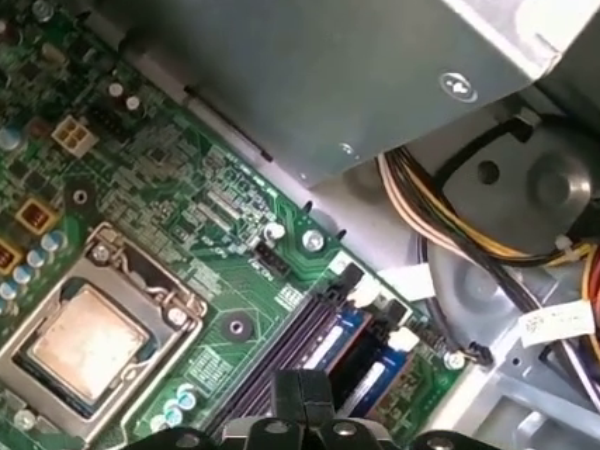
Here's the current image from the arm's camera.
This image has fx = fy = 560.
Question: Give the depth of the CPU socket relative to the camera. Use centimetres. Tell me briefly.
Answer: Maybe 20 centimetres.

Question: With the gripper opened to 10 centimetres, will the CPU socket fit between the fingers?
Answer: Yes

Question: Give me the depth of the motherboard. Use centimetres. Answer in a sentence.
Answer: I'd estimate 20 centimetres.

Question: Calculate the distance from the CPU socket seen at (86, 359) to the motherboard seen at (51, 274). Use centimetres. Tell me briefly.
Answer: About 3 centimetres.

